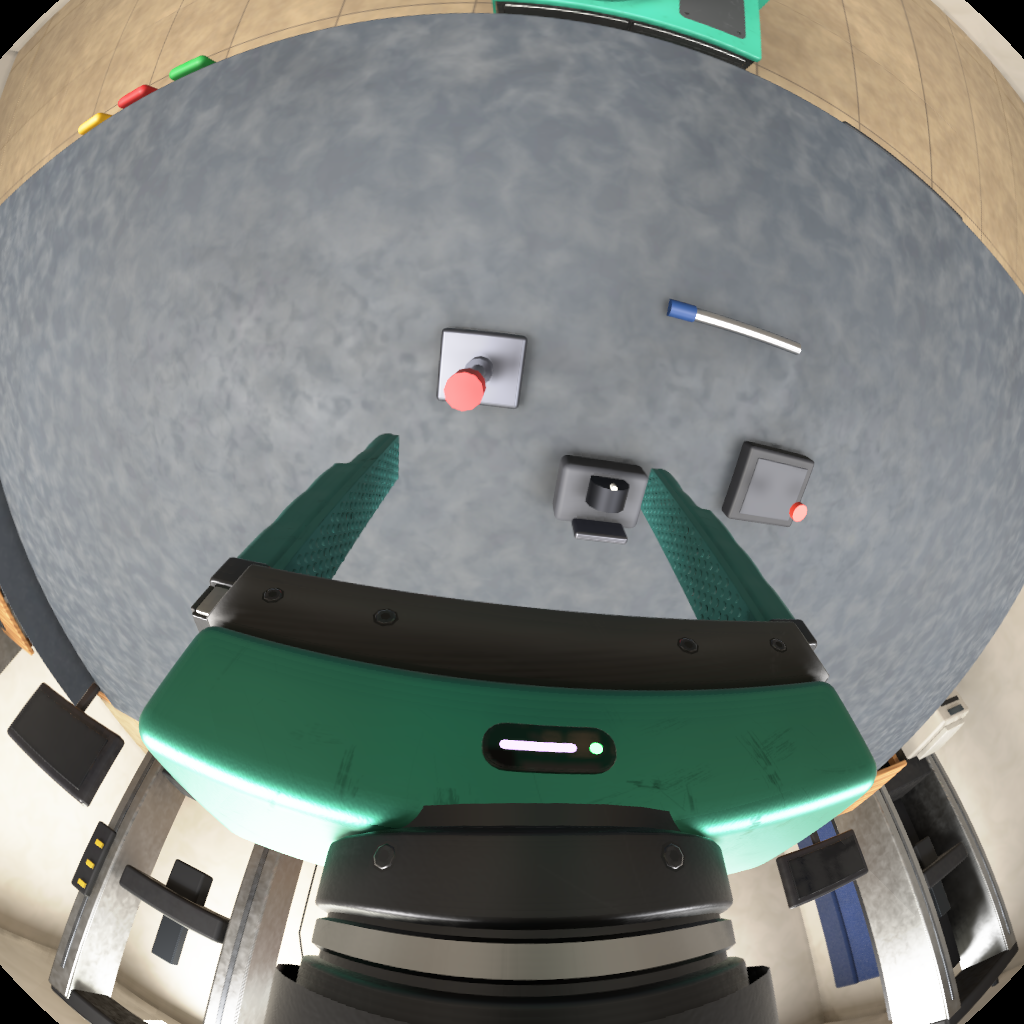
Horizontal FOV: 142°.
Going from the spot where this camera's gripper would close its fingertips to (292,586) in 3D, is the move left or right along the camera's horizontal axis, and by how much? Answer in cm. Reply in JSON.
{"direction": "left", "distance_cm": 5.0}

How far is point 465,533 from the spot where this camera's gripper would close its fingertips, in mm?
323

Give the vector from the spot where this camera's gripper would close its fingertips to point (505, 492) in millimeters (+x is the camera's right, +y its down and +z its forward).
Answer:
(-14, -3, 285)

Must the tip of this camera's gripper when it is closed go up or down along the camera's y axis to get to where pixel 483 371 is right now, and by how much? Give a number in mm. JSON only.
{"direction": "up", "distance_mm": 111}

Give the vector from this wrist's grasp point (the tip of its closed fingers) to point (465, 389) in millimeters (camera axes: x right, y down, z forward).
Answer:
(-41, -70, 88)

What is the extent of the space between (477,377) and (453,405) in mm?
28

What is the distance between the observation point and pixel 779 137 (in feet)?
0.87

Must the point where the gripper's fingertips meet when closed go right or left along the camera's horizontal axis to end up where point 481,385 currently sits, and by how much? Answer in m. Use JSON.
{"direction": "left", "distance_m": 0.029}

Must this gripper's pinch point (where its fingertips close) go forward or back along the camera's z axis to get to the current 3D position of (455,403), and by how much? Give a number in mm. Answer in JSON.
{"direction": "forward", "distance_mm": 93}

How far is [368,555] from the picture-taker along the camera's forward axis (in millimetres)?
540

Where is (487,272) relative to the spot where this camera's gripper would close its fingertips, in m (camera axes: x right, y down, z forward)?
(-0.032, -0.227, 0.169)

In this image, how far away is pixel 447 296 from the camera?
38.8 centimetres

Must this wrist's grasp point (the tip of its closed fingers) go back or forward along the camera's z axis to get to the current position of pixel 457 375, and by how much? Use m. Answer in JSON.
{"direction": "forward", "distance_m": 0.083}

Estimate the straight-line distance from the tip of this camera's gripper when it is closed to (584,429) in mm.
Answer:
268

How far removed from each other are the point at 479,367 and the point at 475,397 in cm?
8.8

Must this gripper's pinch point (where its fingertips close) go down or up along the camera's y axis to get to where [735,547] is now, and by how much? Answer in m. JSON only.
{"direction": "down", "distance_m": 0.033}

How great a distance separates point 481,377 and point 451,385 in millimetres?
27

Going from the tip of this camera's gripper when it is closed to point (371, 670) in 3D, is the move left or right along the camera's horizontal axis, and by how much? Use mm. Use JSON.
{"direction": "left", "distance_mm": 28}

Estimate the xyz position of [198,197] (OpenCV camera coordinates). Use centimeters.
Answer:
(-40.1, -40.2, 30.6)

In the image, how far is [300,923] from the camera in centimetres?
260.1
